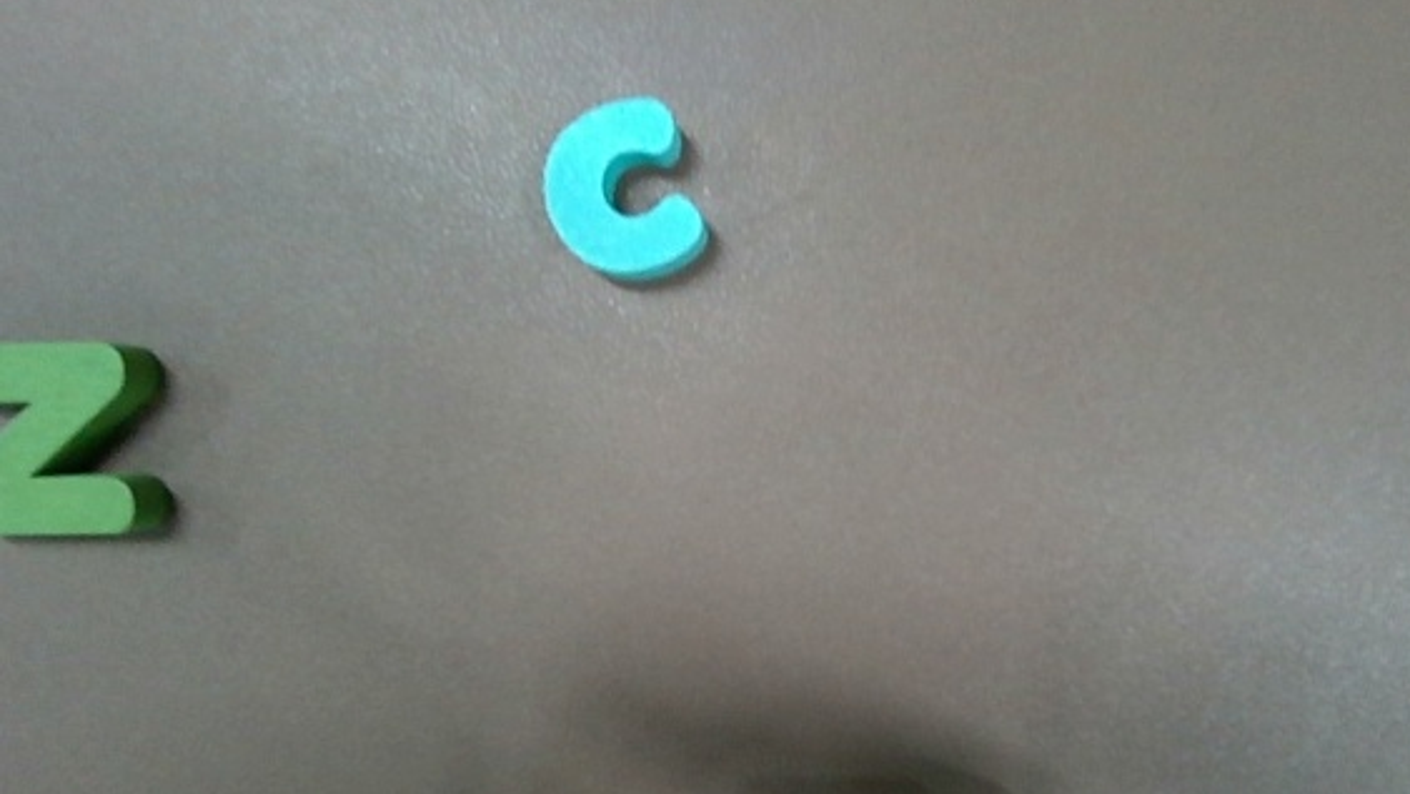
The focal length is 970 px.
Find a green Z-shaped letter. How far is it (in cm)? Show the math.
Location: (76, 439)
Edge pixels: (83, 341), (88, 536)
Size in pixels = sqrt((88 - 83)**2 + (536 - 341)**2) = 195 px
Actual size ~ 3.0 cm
Distance from the camera = focal length * actual size / size in pixels = 970 * 3.0 / 195 = 14.9 cm
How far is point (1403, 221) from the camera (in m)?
0.145
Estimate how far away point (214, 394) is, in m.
0.153
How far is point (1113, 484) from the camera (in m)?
0.149
